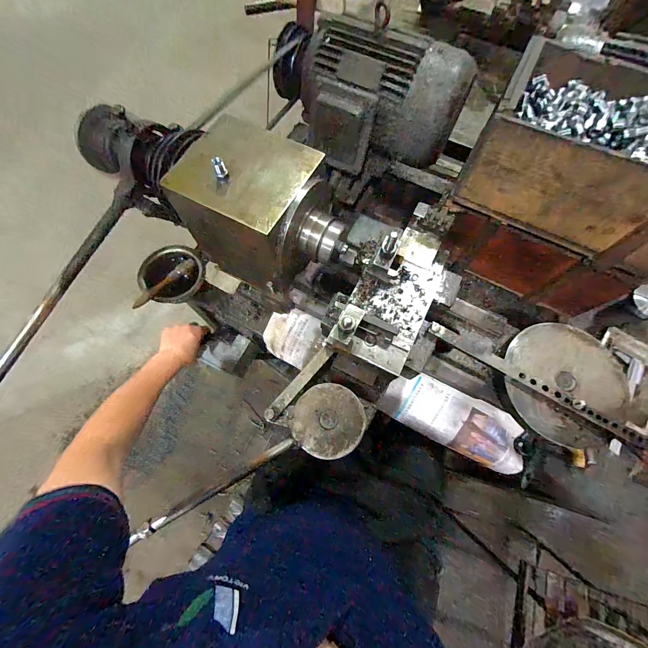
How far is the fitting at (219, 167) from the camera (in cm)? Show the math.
Opposite edges: (213, 157), (224, 178)
Physical size across the view ~ 3.0 cm
Size in pixels = sqrt((224 - 213)**2 + (178 - 157)**2) = 24 px
Focal length ~ 300 px
Depth = focal length * physical size / size in pixels = 300 * 3.0 / 24 = 37.5 cm
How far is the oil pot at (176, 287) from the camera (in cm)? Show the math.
Opposite edges: (137, 274), (205, 274)
Physical size across the view ~ 14.4 cm
Size in pixels = 205 - 137 = 68 px
Depth = focal length * physical size / size in pixels = 300 * 14.4 / 68 = 63.5 cm
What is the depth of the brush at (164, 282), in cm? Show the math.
Opposite edges: (132, 308), (193, 261)
Physical size across the view ~ 16.1 cm
Size in pixels = sqrt((193 - 132)**2 + (308 - 261)**2) = 77 px
Depth = focal length * physical size / size in pixels = 300 * 16.1 / 77 = 62.7 cm
